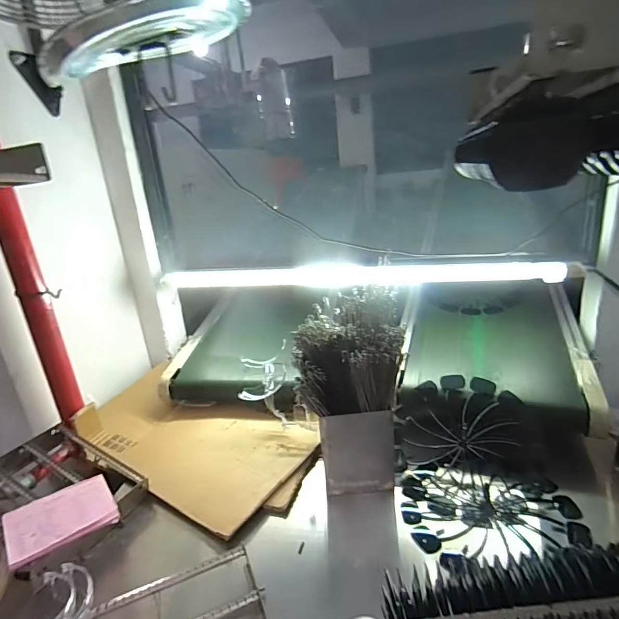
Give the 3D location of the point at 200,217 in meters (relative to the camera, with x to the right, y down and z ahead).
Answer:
(-0.384, -0.324, 1.401)

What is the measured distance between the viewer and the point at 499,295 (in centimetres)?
128.4

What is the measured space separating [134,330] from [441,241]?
1326mm

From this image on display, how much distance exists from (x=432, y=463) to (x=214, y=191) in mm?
1099

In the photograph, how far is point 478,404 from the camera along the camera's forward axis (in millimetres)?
924

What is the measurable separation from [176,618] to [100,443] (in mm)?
519

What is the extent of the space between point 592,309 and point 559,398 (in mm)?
290

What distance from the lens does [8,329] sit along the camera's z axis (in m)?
0.91

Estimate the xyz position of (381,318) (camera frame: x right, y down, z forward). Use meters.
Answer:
(0.137, 0.016, 0.765)

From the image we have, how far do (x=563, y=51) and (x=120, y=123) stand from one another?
48.51 inches

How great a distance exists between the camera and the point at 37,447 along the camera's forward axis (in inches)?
36.51

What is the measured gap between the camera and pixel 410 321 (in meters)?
1.22

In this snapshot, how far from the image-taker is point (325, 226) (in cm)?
234.7

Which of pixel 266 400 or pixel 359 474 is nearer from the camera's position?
pixel 359 474

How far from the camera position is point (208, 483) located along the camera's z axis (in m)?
0.90

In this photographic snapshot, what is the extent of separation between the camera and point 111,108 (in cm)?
113.6

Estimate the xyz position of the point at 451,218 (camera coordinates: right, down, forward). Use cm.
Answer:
(62.6, -40.1, 176.3)

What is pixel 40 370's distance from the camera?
0.96m

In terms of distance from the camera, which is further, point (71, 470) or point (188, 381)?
point (188, 381)

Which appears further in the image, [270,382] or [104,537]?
[270,382]

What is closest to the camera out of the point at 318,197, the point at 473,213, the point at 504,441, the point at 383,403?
the point at 383,403

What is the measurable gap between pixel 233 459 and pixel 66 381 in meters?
0.46

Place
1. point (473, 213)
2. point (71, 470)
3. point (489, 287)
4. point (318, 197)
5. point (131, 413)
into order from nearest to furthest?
point (71, 470)
point (131, 413)
point (489, 287)
point (473, 213)
point (318, 197)
